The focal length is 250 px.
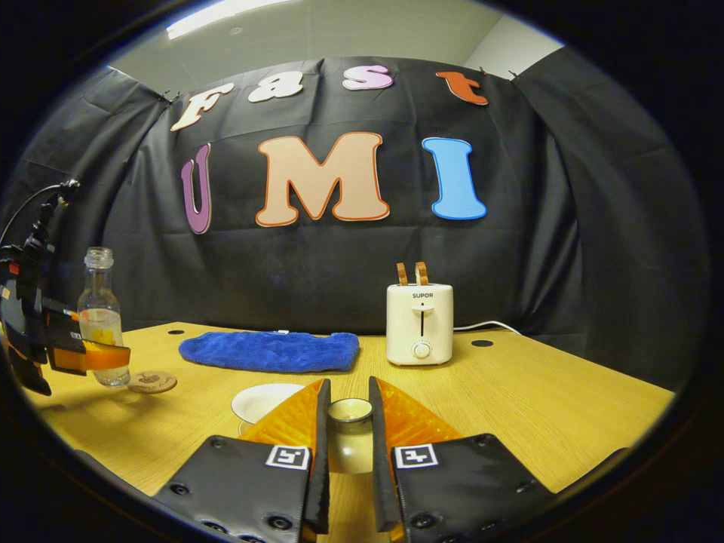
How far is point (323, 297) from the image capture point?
28.26 inches

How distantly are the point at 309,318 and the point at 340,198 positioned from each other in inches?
16.89

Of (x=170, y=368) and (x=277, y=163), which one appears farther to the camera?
(x=277, y=163)

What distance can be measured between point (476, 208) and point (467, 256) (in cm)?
17.0

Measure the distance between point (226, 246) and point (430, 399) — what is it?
2.456ft

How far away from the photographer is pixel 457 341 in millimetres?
603

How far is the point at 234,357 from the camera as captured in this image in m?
0.415

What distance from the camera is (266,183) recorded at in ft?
2.291

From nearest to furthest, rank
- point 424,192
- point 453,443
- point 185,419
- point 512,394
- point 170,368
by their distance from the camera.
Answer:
point 453,443 → point 185,419 → point 512,394 → point 170,368 → point 424,192

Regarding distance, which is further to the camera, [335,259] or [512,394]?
[335,259]

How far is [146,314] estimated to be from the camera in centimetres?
72.3

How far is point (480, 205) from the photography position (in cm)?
65.7

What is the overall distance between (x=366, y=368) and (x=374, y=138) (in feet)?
2.498

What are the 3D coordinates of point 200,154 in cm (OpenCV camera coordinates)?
(-57.4, -48.7, 62.9)

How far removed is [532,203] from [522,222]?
0.095 meters

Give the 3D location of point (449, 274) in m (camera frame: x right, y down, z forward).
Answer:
(0.256, 0.010, 0.677)

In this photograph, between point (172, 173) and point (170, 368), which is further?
point (172, 173)

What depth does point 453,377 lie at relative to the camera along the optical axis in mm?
371

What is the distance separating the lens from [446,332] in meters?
0.434

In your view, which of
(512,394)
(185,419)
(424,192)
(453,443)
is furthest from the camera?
(424,192)

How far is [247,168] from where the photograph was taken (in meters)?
0.699

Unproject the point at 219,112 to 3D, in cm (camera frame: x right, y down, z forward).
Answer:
(-62.4, -82.1, 71.7)

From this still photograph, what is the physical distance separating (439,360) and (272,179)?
0.745m
